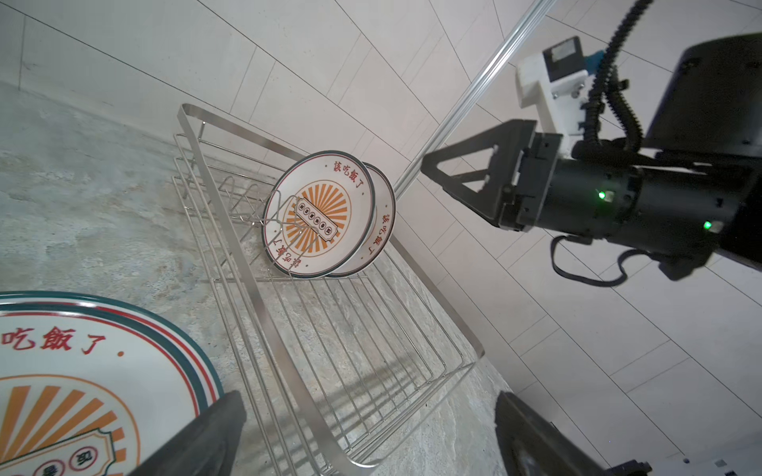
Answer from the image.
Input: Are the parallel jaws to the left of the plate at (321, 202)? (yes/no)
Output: no
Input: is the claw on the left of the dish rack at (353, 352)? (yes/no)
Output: no
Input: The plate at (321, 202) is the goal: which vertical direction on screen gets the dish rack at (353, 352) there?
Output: up
